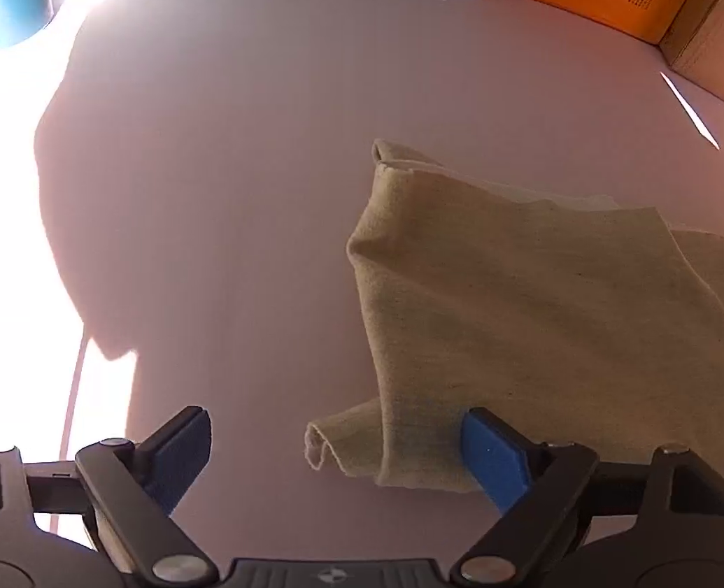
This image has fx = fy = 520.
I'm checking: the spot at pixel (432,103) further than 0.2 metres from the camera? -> yep
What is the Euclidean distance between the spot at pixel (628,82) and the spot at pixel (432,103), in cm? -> about 21.1 centimetres
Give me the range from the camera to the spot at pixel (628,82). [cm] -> about 37.3 centimetres
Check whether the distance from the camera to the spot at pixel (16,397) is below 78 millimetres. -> nope
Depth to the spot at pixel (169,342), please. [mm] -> about 186 millimetres
